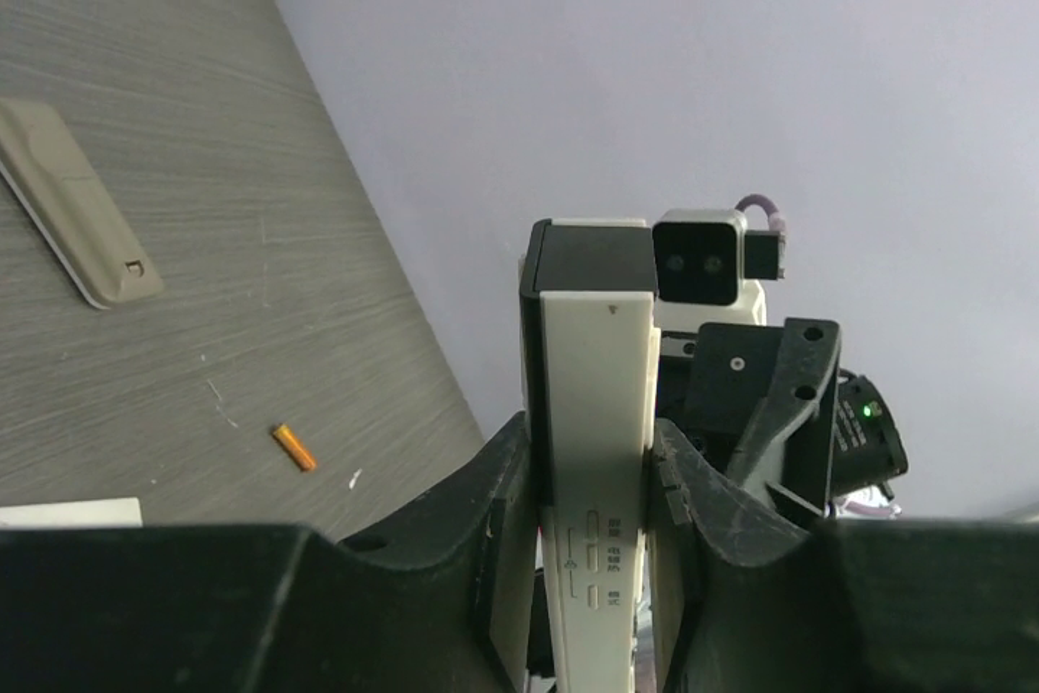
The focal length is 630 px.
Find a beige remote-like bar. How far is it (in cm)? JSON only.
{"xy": [68, 195], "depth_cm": 36.8}
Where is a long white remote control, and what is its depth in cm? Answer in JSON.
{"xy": [602, 376], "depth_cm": 10.9}
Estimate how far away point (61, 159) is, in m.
0.373
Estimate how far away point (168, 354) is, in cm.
41.6
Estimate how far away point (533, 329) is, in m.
0.104
